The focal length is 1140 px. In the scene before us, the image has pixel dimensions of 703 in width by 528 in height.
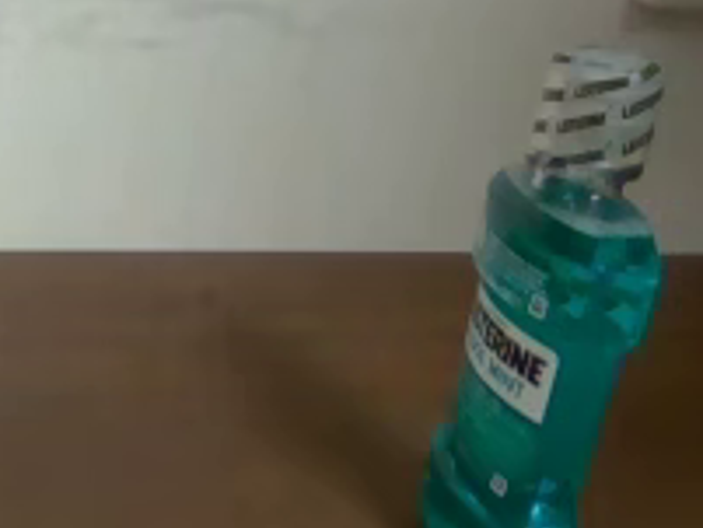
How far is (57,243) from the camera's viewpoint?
0.62m

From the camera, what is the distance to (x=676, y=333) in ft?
2.04

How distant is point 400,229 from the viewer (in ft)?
2.20

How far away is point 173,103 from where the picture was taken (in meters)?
0.60

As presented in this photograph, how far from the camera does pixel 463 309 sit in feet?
2.02

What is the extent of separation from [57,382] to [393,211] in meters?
0.25

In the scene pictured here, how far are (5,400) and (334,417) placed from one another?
14.1 centimetres

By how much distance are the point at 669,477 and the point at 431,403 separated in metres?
0.10

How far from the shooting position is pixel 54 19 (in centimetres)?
56.7

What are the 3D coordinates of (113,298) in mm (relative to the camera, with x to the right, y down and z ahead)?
(-122, 17, 572)

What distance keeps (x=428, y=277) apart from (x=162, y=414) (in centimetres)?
21.9

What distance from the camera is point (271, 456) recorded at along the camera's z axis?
456mm

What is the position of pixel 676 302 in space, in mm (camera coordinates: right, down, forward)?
(170, 23, 662)

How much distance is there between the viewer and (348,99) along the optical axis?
629mm

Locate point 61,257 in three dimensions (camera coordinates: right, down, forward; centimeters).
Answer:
(-16.0, -0.5, 61.1)

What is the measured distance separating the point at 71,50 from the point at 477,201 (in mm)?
244

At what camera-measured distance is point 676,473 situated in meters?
0.49
